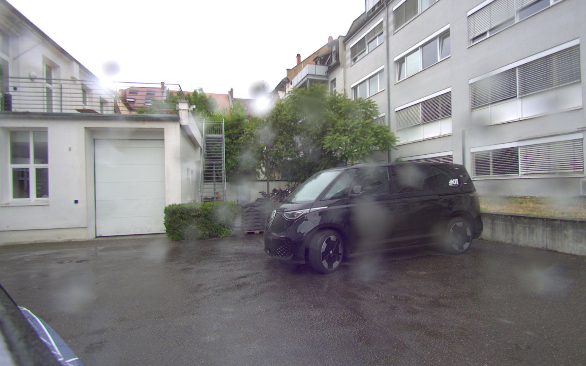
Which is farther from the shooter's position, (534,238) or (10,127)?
(10,127)

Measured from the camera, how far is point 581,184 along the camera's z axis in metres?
10.1

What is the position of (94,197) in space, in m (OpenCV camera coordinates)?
(-6.75, 0.52, 10.57)

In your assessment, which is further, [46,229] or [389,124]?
[389,124]

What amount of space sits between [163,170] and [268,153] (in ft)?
24.4

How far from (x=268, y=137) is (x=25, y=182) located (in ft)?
36.9

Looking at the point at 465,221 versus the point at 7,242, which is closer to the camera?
the point at 465,221

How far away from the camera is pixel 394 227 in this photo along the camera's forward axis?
553 cm

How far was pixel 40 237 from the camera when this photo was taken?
9624 millimetres

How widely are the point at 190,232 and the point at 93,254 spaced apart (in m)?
4.38

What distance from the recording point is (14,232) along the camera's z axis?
374 inches

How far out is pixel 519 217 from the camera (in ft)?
22.0

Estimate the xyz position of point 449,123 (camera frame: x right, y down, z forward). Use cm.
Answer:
(805, -284, 1527)

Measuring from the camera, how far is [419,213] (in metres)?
5.78

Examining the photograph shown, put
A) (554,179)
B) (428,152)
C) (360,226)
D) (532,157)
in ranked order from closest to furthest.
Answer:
(360,226)
(554,179)
(532,157)
(428,152)

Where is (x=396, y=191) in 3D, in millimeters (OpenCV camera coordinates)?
(2021, 169, 5722)

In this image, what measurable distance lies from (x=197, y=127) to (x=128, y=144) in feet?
14.0

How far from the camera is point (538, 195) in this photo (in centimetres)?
1130

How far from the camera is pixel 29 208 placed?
9564 millimetres

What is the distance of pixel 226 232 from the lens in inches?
355

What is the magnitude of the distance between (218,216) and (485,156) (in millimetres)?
11779

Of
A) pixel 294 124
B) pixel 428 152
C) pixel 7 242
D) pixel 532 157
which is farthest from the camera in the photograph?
pixel 294 124

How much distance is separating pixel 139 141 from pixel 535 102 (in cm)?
1472
